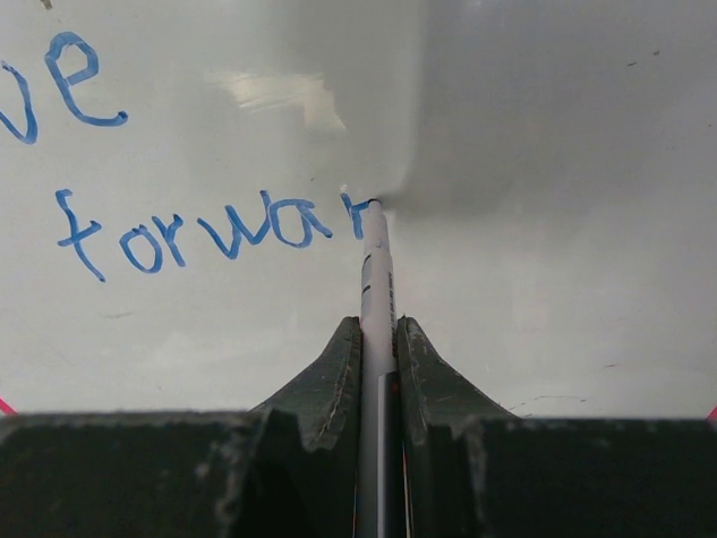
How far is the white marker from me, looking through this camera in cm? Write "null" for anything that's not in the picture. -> 14
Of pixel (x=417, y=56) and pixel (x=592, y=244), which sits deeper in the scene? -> pixel (x=592, y=244)
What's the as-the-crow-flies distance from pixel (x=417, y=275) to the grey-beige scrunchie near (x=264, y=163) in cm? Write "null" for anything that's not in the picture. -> null
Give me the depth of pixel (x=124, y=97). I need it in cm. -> 16
